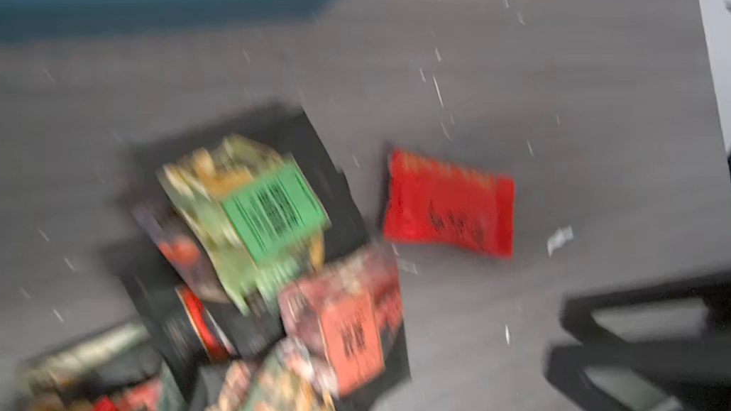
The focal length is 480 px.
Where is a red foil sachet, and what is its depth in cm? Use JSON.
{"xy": [453, 206], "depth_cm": 31.7}
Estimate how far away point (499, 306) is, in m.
0.35
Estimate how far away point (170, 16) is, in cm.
23.0
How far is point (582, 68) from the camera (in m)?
0.41
